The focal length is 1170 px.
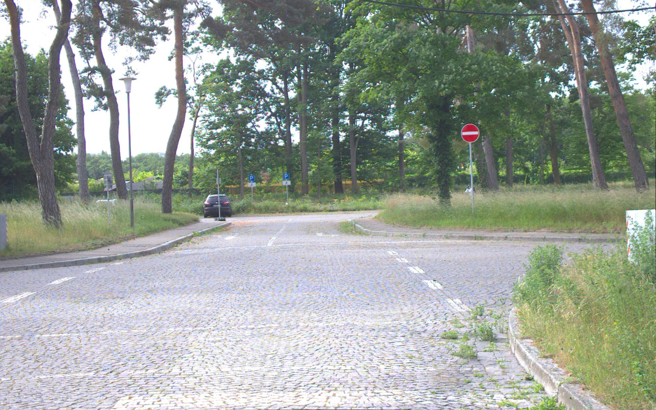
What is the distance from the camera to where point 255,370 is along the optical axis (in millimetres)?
9685

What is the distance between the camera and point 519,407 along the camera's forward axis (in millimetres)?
8158

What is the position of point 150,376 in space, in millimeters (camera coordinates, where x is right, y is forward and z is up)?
(-1434, 9564, -1420)

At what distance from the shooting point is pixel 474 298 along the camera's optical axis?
15430 mm

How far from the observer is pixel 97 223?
1383 inches

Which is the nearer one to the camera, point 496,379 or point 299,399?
point 299,399

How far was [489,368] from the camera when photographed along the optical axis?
990 centimetres

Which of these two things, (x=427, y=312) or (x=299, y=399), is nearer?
(x=299, y=399)

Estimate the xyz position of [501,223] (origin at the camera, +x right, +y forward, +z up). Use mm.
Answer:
(5377, 35811, -680)

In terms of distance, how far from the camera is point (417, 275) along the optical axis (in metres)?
19.4

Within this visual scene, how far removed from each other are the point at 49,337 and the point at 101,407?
464 centimetres

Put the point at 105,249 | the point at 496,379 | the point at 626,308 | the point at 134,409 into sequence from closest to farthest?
the point at 134,409 < the point at 626,308 < the point at 496,379 < the point at 105,249

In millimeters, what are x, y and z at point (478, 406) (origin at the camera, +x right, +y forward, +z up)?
(1069, 8195, -1430)

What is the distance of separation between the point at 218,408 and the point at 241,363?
6.63 ft

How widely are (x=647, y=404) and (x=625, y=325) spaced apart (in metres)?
1.68

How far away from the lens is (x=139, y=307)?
1543cm

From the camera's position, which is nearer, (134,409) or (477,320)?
(134,409)

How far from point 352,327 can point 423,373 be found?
3.03 m

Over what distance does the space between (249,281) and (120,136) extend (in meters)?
46.3

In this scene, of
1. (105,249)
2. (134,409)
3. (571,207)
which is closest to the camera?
(134,409)

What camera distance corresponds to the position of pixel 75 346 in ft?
38.3

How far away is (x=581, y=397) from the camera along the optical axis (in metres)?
7.83

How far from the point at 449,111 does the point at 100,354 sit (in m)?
31.9
